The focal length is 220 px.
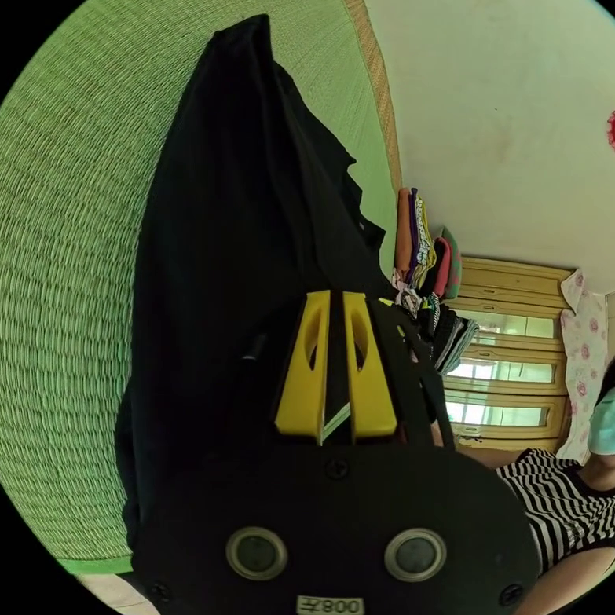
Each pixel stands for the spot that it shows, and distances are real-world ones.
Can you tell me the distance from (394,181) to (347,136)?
0.680 meters

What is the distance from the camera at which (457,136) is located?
26.58 inches

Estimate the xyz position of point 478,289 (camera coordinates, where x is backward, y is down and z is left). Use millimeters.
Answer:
(-1590, -155, -1524)

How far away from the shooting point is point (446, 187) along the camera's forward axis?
1.034 metres

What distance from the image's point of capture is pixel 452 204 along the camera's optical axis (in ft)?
3.785

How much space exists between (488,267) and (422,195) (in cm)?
107.9

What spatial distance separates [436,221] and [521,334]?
51.53 inches

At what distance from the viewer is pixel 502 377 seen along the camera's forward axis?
4.563 feet

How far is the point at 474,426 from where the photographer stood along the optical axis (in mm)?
1398

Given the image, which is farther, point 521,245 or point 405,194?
point 521,245

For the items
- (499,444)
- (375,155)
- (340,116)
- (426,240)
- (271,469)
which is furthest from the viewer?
(499,444)

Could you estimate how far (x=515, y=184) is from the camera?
761 millimetres

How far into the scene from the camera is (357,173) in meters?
0.384

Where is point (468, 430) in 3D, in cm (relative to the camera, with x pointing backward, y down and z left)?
(-141.7, 109.8, -136.5)

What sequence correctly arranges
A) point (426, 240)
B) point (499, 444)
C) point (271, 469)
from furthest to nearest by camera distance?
point (499, 444)
point (426, 240)
point (271, 469)

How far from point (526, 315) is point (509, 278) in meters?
0.383

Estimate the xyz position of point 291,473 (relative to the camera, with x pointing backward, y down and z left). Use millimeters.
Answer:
(-48, 42, 5)

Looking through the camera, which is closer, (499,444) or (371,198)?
(371,198)

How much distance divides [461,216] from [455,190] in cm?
29.7

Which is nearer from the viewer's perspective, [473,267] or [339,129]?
[339,129]

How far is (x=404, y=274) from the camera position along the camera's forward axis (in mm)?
1036

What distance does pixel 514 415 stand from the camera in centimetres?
125.8

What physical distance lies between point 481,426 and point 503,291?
1.248 meters
